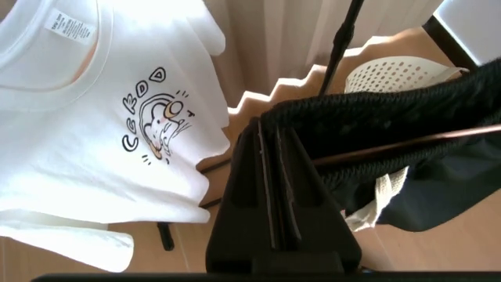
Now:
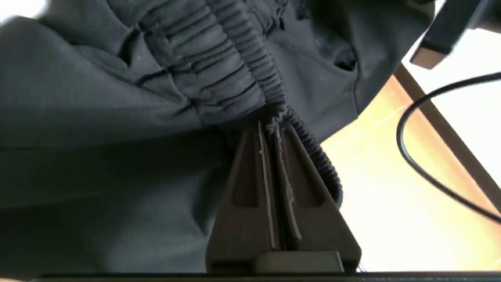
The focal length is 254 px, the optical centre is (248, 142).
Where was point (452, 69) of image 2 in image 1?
out of view
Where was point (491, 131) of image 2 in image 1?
out of view
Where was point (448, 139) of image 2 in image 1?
out of view
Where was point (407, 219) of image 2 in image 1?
out of view
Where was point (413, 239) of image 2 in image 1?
out of view
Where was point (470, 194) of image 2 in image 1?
out of view
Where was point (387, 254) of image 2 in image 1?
out of view
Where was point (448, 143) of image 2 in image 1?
out of view
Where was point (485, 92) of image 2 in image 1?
out of view
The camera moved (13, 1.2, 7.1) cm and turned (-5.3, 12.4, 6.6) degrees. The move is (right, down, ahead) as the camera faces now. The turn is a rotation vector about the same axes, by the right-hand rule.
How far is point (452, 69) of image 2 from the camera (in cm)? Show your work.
Match in image 1: out of view, so can't triangulate
Depth by eye ≈ 105.1 cm
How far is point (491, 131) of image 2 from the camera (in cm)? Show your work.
Match in image 1: out of view, so can't triangulate
Depth by eye ≈ 106.4 cm
